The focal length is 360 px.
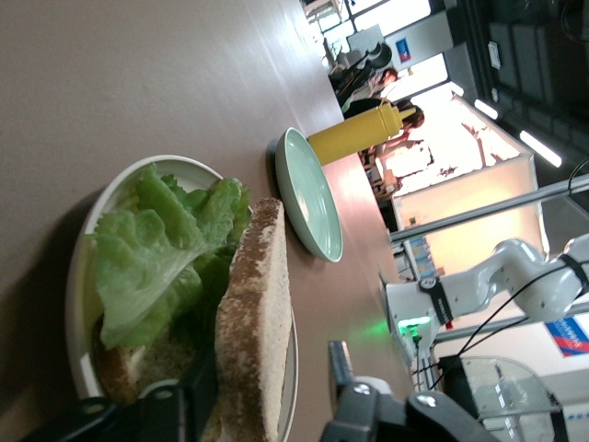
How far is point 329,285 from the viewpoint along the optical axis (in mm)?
530

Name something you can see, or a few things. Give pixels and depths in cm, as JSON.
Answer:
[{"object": "top slice", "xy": [250, 342], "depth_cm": 13.4}]

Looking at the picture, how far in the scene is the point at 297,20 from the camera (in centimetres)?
114.4

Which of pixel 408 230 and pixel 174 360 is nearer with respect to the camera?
pixel 174 360

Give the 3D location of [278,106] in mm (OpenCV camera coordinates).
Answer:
(-31, -195, 586)

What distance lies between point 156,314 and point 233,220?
3.61 inches

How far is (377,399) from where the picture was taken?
0.112 meters

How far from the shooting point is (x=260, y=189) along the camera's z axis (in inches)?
15.85

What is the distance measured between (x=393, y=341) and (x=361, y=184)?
1.963 feet

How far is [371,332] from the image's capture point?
0.693 meters

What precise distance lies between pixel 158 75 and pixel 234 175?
11.0 cm

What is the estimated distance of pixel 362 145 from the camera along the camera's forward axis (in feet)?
2.217

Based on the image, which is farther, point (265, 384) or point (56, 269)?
point (56, 269)

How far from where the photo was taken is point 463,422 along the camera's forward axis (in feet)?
0.316

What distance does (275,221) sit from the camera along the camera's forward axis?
197 mm

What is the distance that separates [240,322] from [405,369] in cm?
90.3

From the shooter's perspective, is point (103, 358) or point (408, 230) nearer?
point (103, 358)

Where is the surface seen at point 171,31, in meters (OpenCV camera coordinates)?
(-0.116, -0.178, 0.326)
